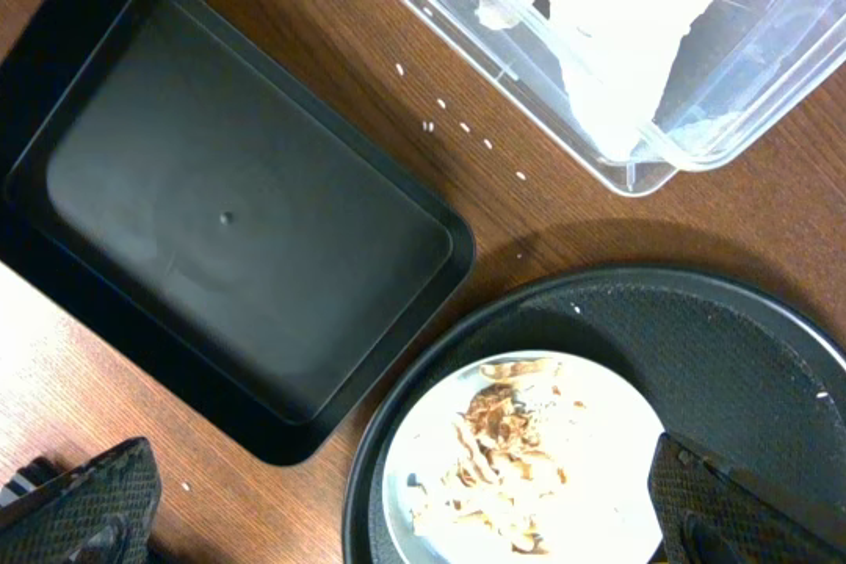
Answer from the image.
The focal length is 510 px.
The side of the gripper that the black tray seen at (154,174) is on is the left.
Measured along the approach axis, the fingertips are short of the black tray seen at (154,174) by 9.8 inches.
